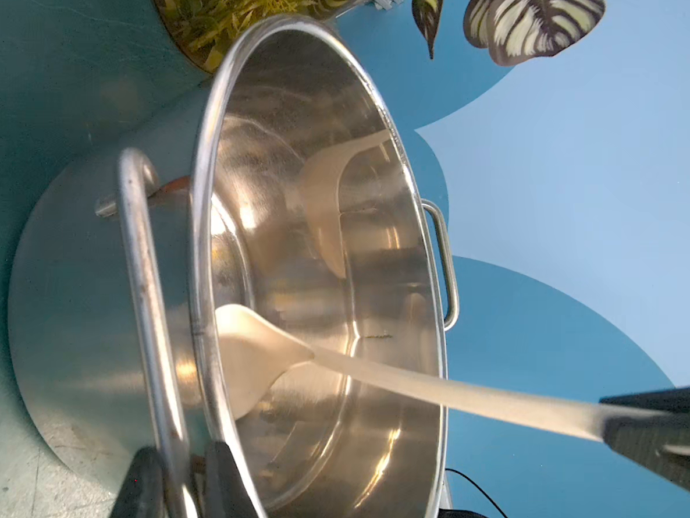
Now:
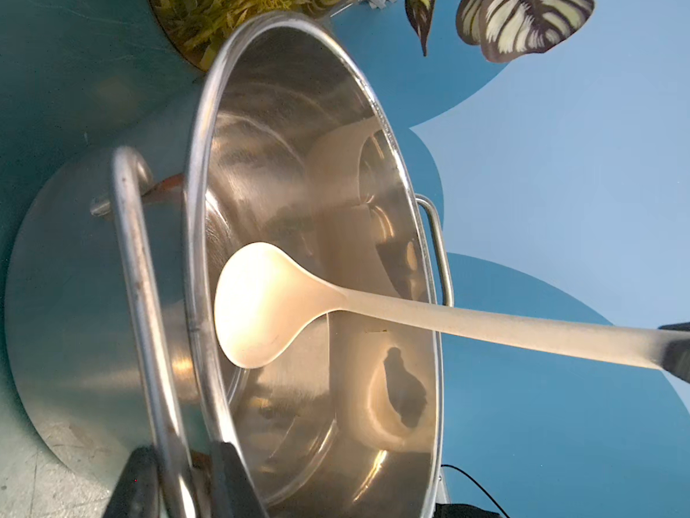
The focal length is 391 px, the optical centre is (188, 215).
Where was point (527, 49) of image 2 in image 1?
[535, 52]
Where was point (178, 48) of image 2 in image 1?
[183, 48]
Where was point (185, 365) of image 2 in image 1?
[188, 368]
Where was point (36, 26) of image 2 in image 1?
[41, 26]
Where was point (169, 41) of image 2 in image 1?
[173, 41]
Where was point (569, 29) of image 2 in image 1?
[579, 33]
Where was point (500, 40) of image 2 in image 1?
[508, 43]
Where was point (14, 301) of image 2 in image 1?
[17, 302]
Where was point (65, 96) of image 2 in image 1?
[69, 97]
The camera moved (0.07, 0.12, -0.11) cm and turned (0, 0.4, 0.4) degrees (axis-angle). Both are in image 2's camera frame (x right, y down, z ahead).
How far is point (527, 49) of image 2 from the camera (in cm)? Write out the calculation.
Match in image 1: (535, 52)
Lens distortion: small, but non-square pixels can throw off triangulation
Estimated depth ≈ 25.4 cm
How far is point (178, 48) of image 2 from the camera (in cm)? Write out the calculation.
Match in image 1: (183, 48)
Lens distortion: small, but non-square pixels can throw off triangulation
Estimated depth ≈ 37.0 cm
